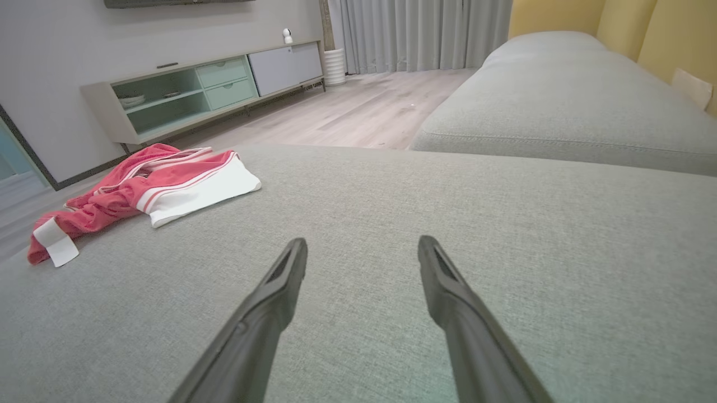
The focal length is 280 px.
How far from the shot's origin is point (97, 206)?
12.66 inches

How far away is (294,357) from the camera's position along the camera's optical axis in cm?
16.3

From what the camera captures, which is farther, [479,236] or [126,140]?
[126,140]

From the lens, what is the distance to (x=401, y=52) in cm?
353.8

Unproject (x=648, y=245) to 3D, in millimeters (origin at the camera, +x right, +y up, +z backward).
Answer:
(203, -16, -184)

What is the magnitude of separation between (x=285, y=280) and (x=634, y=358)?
0.175 m

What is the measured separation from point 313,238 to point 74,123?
231.7 centimetres

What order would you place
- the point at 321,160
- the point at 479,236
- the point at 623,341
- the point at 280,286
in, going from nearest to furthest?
the point at 280,286, the point at 623,341, the point at 479,236, the point at 321,160

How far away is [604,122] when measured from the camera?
46.3 cm

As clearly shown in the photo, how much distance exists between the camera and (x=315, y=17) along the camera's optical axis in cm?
315.2

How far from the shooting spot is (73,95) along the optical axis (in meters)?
1.597

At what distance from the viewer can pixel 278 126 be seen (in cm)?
209.4

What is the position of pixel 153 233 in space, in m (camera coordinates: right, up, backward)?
(-0.227, -0.011, -0.301)

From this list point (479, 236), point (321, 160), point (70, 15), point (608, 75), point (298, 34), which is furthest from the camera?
point (298, 34)

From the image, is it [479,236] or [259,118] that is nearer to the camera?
[479,236]

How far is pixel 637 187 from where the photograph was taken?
25.3 centimetres

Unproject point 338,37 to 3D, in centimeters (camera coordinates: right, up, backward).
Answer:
(-26.9, 247.3, -362.1)

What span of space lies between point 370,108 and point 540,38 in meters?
1.185

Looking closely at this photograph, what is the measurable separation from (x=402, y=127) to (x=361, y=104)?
0.841 metres

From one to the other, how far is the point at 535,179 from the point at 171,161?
1.564 feet

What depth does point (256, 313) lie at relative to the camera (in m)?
0.074

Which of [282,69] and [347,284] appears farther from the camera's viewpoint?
[282,69]

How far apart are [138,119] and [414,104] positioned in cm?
192.7
